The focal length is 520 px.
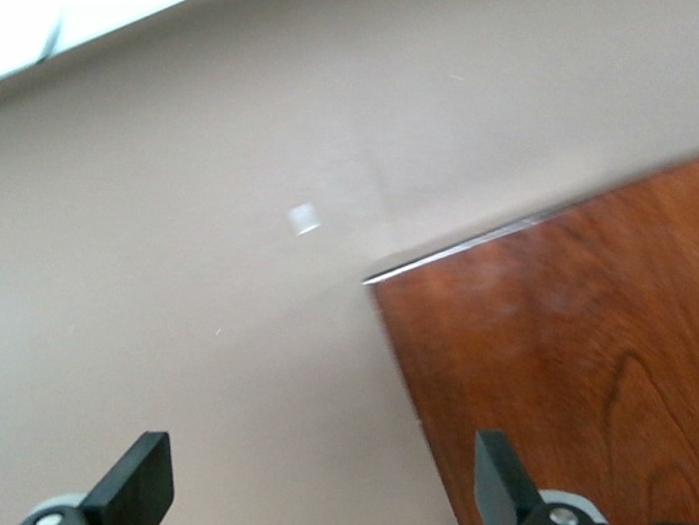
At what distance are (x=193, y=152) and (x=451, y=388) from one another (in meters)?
0.398

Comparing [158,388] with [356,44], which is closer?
[356,44]

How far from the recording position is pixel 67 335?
2.031 ft

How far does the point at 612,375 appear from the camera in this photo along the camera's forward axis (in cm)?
36.9

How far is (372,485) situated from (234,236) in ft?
1.076

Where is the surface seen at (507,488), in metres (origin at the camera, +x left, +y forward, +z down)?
(-0.036, 0.118, 0.051)

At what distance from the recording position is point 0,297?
2.044 feet

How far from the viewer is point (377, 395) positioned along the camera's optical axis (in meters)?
0.594

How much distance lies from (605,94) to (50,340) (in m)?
0.697

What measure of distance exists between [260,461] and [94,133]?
432mm

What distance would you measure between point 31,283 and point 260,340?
11.43 inches

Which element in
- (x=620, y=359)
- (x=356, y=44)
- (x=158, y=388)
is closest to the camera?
(x=620, y=359)

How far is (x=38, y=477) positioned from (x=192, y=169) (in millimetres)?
427

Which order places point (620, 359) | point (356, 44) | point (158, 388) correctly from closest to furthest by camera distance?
point (620, 359), point (356, 44), point (158, 388)

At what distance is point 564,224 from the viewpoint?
366mm

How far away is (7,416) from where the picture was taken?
0.631m

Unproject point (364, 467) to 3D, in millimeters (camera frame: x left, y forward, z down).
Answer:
(-17, 599, 237)

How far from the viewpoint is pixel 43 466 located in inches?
24.84

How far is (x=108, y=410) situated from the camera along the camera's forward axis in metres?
0.620

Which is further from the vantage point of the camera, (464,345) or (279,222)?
(279,222)

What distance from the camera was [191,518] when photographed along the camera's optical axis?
619 mm

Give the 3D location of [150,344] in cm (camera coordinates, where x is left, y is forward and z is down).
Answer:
(23.6, 61.2, 9.7)
